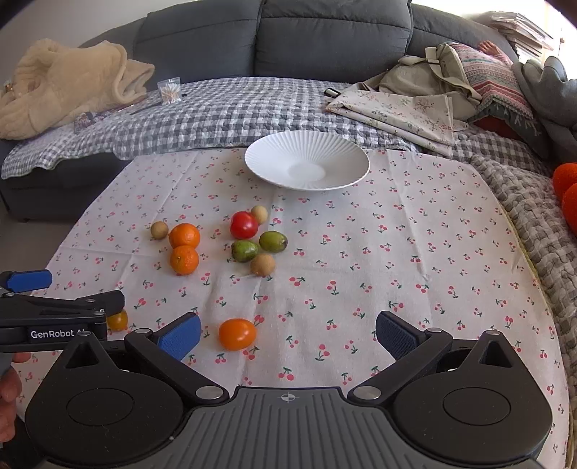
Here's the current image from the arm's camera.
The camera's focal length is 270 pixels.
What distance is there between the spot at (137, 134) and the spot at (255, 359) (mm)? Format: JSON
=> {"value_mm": 630}
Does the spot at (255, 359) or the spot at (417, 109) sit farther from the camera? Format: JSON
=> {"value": "spot at (417, 109)"}
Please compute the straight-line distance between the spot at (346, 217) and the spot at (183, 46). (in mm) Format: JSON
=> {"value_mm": 1056}
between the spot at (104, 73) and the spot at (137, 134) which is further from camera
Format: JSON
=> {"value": "spot at (104, 73)"}
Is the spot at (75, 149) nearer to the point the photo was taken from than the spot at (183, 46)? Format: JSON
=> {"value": true}
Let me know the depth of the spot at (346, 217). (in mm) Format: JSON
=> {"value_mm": 396}
